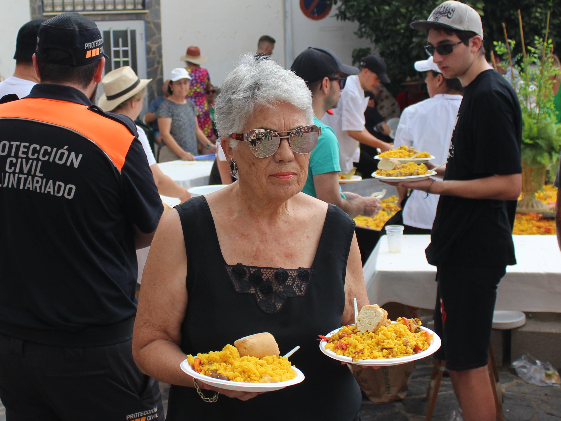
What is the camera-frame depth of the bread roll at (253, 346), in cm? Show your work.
Edges: (236, 348), (277, 343)
Real size across the line of sight ≈ 9.8 cm
Apparent size = sqrt((277 - 236)^2 + (348 - 343)^2) = 41 px
Focal length ≈ 820 px
Depth = focal length * real size / apparent size = 820 * 9.8 / 41 = 196.0 cm
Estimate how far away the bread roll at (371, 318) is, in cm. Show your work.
Edges: (356, 318), (387, 318)
Real size across the line of sight ≈ 8.2 cm
Apparent size = 387 - 356 = 31 px
Depth = focal length * real size / apparent size = 820 * 8.2 / 31 = 216.9 cm
